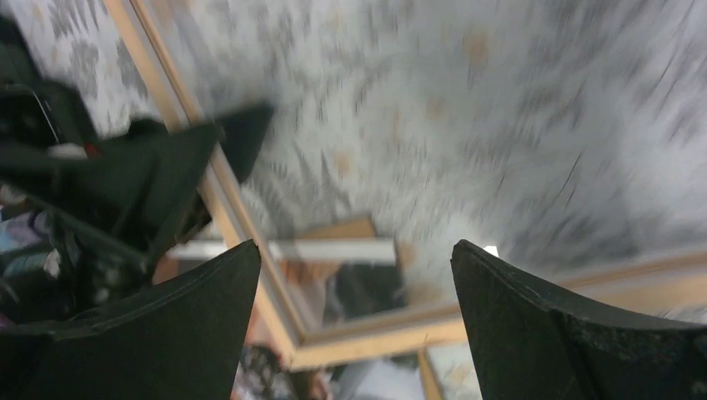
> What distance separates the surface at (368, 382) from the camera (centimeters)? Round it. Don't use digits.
thirty-two centimetres
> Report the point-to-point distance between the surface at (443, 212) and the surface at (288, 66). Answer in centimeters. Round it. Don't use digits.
fifteen centimetres
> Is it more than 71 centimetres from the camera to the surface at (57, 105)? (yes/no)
no
